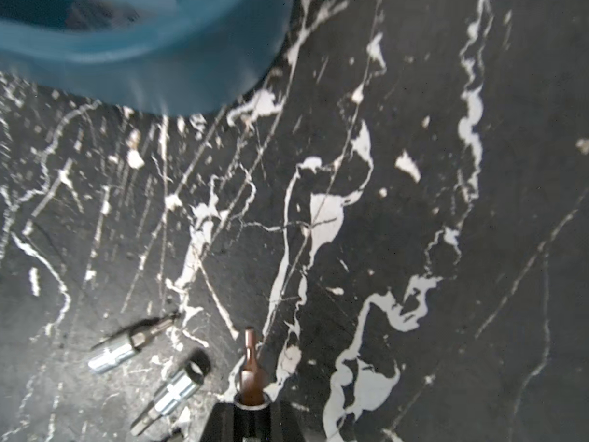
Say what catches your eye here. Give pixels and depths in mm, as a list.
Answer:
- dark blue storage box (129, 70): 70 mm

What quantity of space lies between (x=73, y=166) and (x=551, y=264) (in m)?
0.189

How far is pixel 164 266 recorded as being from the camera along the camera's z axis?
12.6cm

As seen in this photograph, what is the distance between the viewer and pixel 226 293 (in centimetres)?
12.6

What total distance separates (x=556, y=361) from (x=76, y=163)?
198 millimetres

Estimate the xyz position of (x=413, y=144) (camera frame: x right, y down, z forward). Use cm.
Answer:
(4.4, -2.7, 13.1)

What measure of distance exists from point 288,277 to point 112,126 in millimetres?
94

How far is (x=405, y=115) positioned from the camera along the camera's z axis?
0.131 m

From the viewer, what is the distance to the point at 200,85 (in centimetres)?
9.6

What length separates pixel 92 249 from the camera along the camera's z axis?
0.126m

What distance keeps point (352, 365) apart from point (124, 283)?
96mm

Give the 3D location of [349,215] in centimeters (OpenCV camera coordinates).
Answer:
(2.0, -0.2, 12.9)

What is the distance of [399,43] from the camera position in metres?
0.133

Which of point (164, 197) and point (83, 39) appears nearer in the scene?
point (83, 39)

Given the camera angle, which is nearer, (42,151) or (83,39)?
(83,39)

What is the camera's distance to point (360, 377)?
0.125 meters

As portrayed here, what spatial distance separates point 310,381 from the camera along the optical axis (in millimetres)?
125
